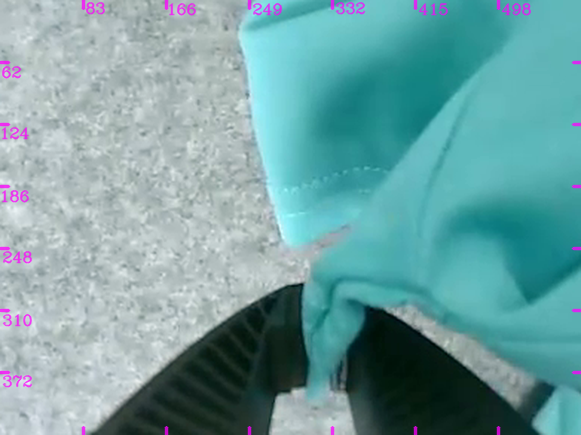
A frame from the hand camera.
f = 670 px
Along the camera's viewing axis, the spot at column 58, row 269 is 6.8 inches out.
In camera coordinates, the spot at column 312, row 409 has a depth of 7.1 inches.
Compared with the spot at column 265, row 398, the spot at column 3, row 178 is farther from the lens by 2.2 inches.
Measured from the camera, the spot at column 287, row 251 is 6.5 inches away.
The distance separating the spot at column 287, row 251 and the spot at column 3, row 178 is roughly 2.7 inches.
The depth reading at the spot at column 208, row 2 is 5.7 inches.
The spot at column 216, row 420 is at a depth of 3.8 inches.
